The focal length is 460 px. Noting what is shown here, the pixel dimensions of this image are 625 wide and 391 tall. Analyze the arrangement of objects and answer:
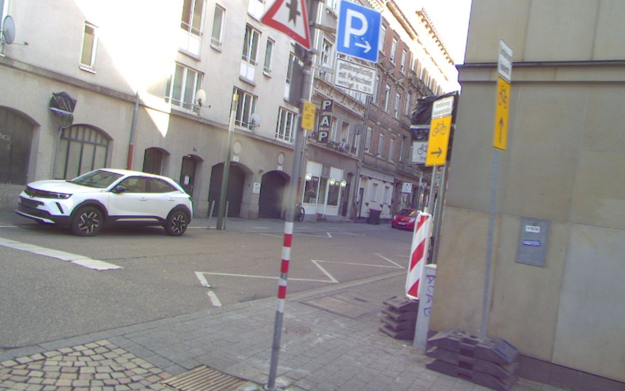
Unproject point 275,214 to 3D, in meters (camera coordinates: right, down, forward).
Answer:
(-1.87, 0.92, 23.87)

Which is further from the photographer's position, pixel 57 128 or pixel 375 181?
pixel 375 181

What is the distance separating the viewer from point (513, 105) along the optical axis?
448 cm

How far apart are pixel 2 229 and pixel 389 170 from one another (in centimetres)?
2801

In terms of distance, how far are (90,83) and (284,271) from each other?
28.5 feet

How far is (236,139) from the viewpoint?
19.7 metres

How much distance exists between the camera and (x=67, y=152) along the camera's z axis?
13674 millimetres

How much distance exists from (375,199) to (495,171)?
97.9ft

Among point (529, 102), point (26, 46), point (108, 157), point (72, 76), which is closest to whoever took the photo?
point (529, 102)

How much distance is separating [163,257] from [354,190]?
74.1 feet

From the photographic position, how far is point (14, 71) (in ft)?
39.6

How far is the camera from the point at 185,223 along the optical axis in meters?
13.1

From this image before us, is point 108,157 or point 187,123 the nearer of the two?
point 108,157

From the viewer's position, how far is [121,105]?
14776 mm

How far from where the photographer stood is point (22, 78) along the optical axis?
12226 millimetres

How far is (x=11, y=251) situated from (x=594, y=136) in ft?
26.9

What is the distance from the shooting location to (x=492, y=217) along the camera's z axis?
4537 mm

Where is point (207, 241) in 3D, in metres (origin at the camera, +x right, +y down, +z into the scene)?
(-2.71, 1.16, 12.18)

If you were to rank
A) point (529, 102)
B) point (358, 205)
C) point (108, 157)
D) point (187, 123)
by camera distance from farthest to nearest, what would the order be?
point (358, 205)
point (187, 123)
point (108, 157)
point (529, 102)

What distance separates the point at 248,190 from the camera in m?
21.2

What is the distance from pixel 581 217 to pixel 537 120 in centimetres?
99

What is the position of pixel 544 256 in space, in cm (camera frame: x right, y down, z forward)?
(223, 56, 427)

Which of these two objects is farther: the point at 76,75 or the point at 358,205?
the point at 358,205
